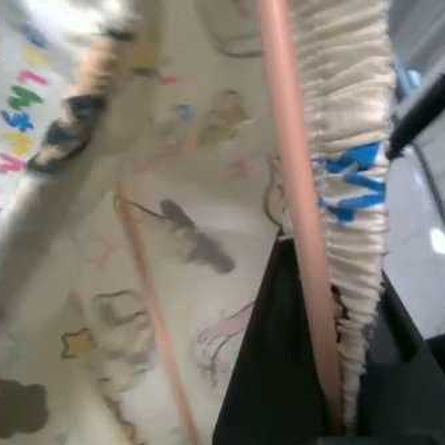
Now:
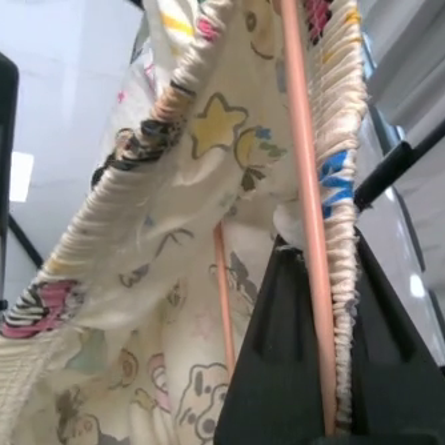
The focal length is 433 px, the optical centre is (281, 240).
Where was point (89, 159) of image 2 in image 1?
hidden
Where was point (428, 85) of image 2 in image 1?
out of view
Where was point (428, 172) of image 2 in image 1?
out of view
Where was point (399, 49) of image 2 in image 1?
out of view
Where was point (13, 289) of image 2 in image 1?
hidden
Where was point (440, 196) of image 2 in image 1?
out of view
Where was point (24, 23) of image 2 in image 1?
out of view
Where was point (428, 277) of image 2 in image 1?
out of view
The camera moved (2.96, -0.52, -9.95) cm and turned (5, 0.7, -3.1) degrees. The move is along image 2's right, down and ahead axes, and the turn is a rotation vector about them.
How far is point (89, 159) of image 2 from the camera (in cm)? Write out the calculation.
Same point in image 1: hidden, so can't triangulate
Estimated depth ≈ 130.0 cm
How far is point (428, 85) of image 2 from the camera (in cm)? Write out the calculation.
Same point in image 1: out of view, so can't triangulate
Estimated depth ≈ 179.4 cm
